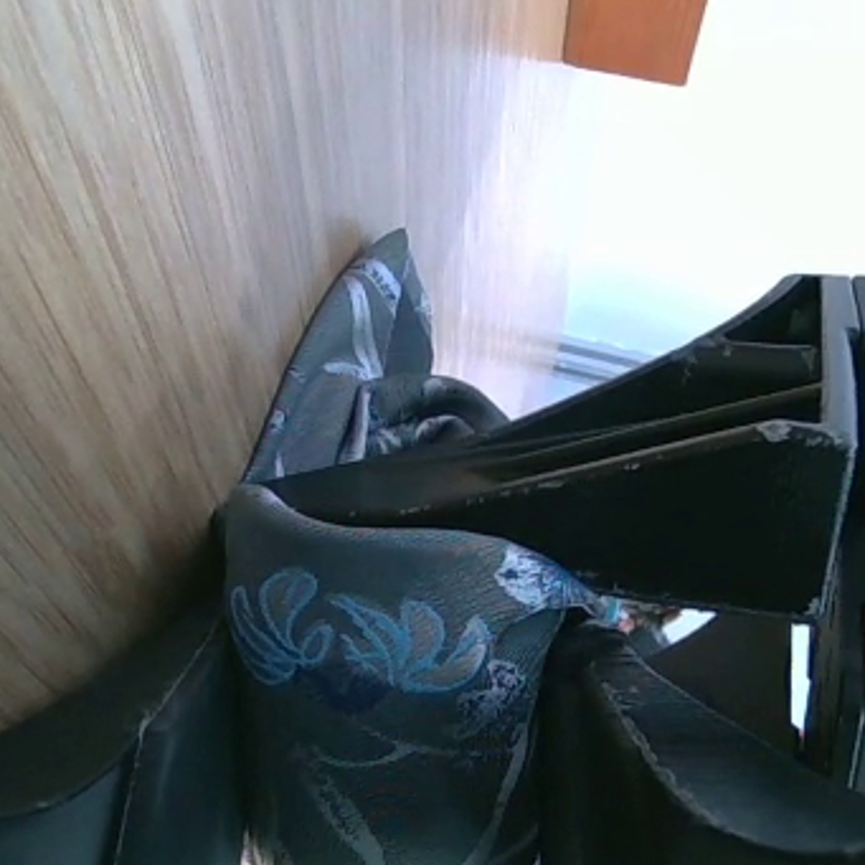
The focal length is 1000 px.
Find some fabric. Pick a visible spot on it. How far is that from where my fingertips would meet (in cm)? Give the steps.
Where the fingertips would meet: pixel (391, 606), depth ≈ 14.9 cm
Fabric: pixel (391, 645), depth ≈ 10.5 cm
Ahead = object depth - fingertip depth = 10.5 - 14.9 = -4.4 cm
Right of the fingertips ≈ 0.1 cm
Down from the fingertips ≈ -0.1 cm
Straight-line distance = sqrt(ahead^2 + right^2 + down^2) = sqrt((-4.4)^2 + 0.1^2 + (-0.1)^2) = 4.4 cm
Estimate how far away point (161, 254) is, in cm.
10.1
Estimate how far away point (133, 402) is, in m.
0.102
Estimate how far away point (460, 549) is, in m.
0.110
